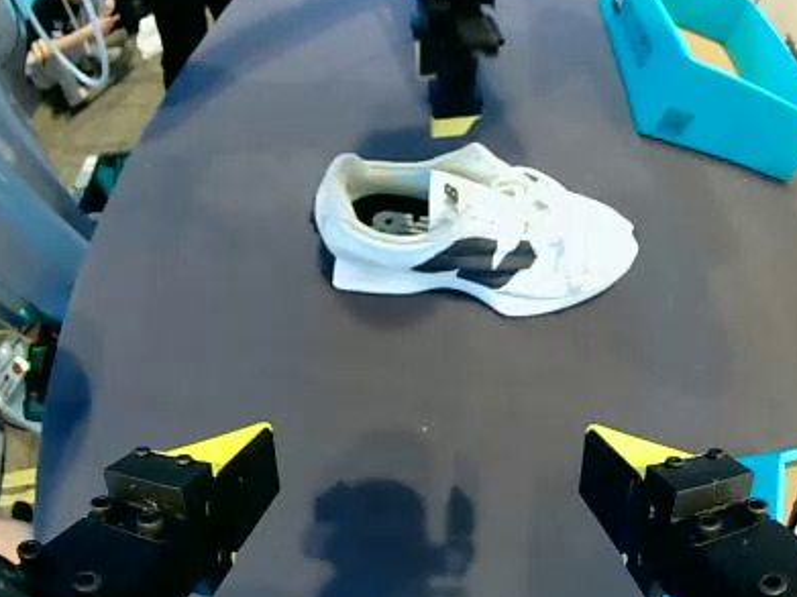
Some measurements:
(1) Should the operator aim the camera further right or left to frame the teal box at (x=757, y=117) in the middle?
Solution: right
(2) If you swept your gaze across the photo from one side edge to the other, which edge, left or right, should you start from to reach the teal box at (x=757, y=117) as late as possible?
Solution: left
